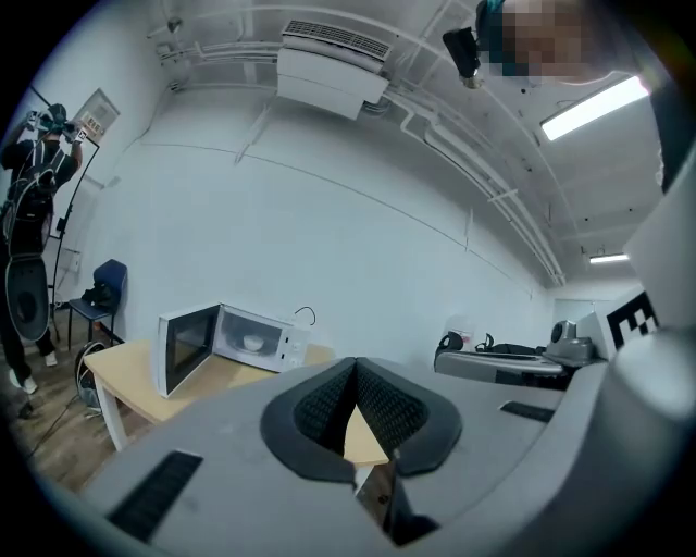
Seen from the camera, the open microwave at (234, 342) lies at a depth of 23.4 in.
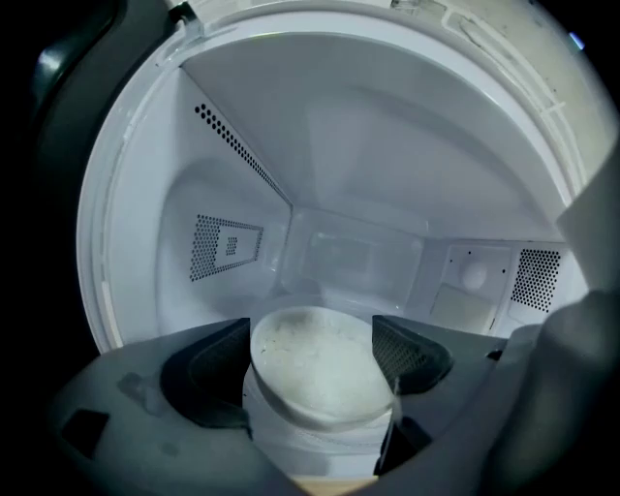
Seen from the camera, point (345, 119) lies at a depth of 3.1 in.
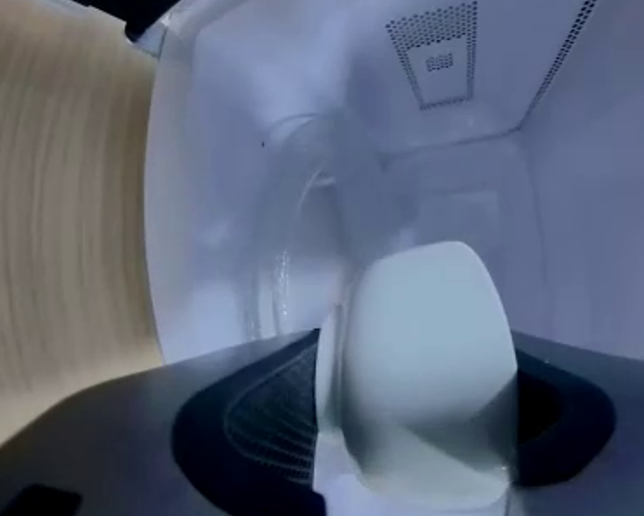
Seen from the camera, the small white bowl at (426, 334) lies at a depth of 2.7 in.
